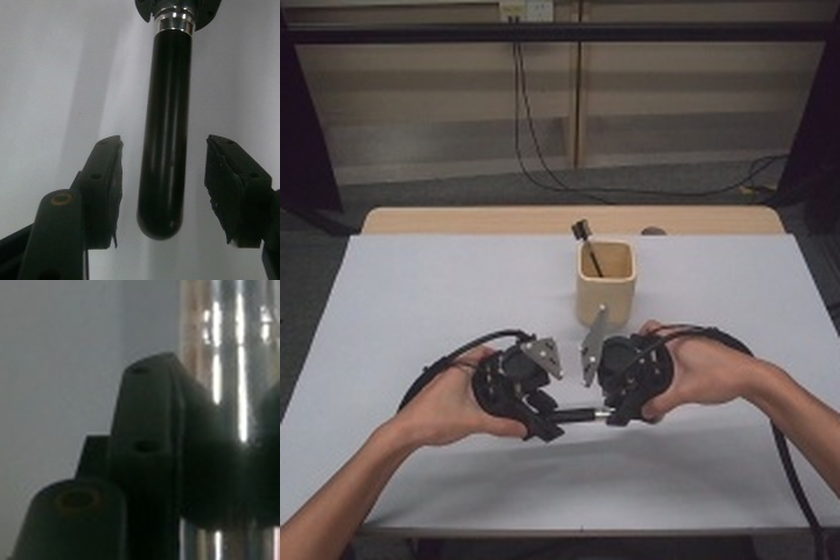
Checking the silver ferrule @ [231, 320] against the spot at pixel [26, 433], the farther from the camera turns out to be the spot at pixel [26, 433].
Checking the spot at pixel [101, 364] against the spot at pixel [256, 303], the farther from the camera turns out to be the spot at pixel [101, 364].
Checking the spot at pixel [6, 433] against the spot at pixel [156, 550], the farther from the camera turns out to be the spot at pixel [6, 433].
